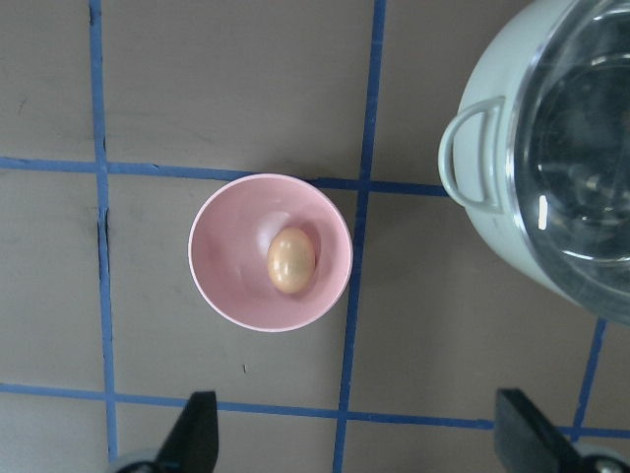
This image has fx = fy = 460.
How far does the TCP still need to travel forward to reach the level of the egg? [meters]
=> 0.239
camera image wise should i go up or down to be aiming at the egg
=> up
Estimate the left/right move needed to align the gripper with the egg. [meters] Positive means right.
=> -0.034
